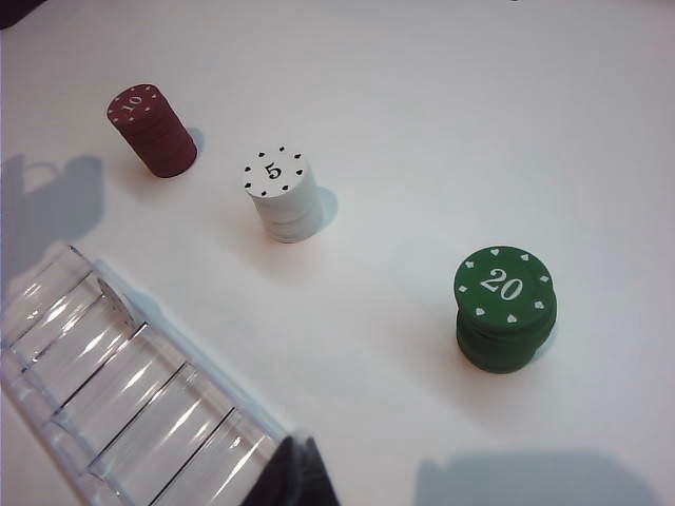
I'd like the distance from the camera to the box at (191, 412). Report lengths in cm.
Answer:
Close to 25.5 cm.
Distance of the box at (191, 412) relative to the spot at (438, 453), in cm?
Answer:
That's roughly 12.9 cm.
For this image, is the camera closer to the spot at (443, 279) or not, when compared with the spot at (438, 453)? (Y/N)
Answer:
N.
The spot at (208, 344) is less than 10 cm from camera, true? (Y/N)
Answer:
N.
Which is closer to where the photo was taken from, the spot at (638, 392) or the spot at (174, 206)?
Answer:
Pretty sure it's the spot at (638, 392).
